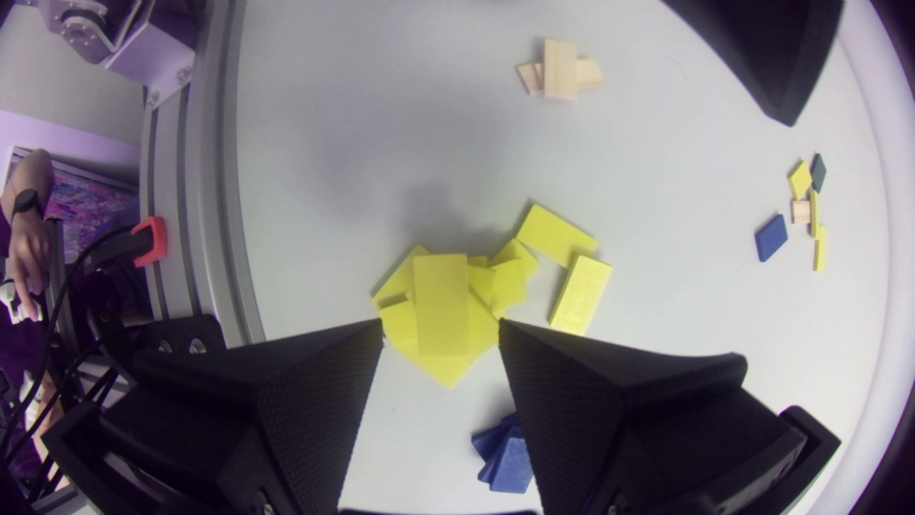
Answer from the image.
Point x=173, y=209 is 1.5in above the table.
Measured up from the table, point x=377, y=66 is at 0.0in.
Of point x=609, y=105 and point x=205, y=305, point x=205, y=305 is higher.
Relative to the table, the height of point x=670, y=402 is 5.0in.
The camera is 6.9in above the table.
